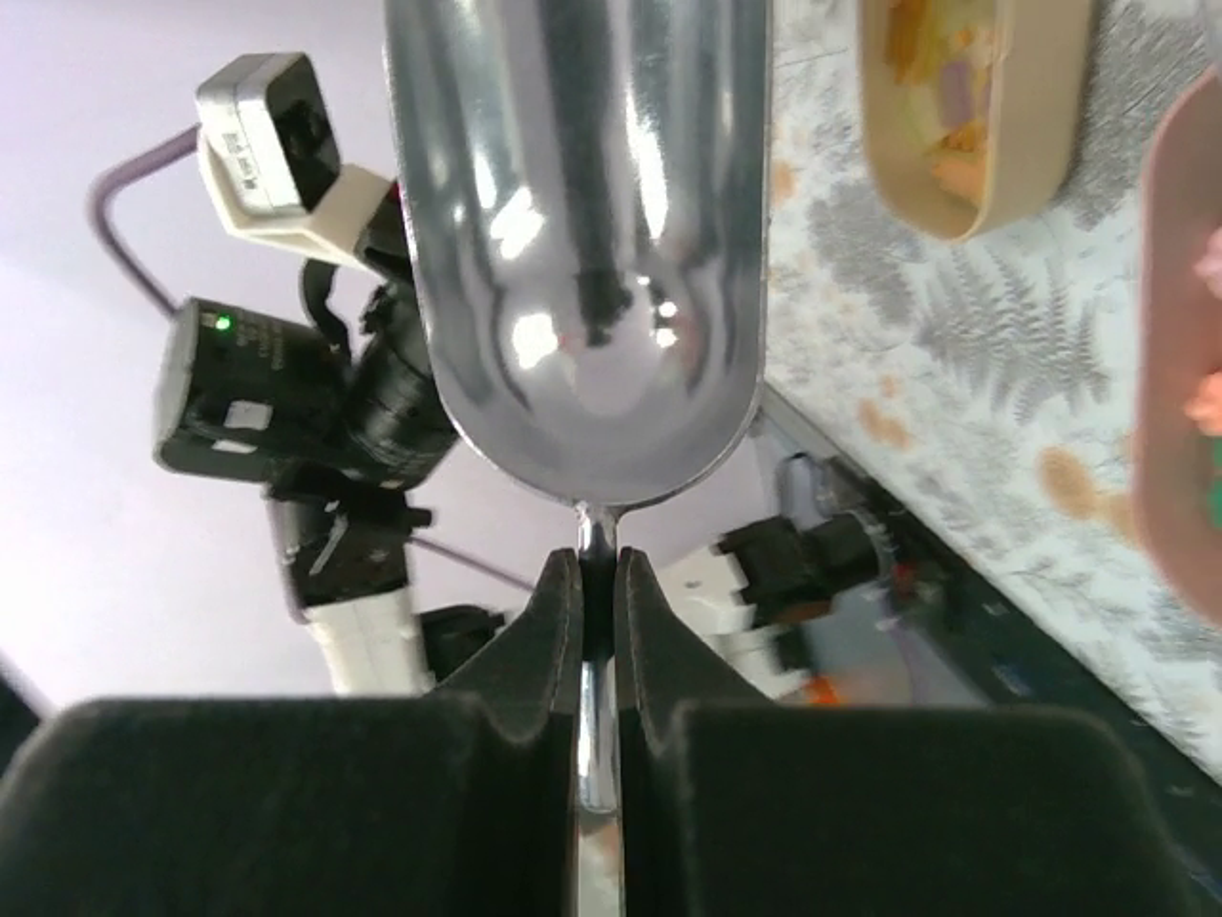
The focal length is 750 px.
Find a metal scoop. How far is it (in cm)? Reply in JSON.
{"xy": [583, 142], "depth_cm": 10.6}
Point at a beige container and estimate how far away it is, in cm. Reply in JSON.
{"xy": [1041, 33], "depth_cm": 26.8}
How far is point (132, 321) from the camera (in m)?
0.712
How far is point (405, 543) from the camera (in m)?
0.367
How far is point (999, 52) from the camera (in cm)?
26.9
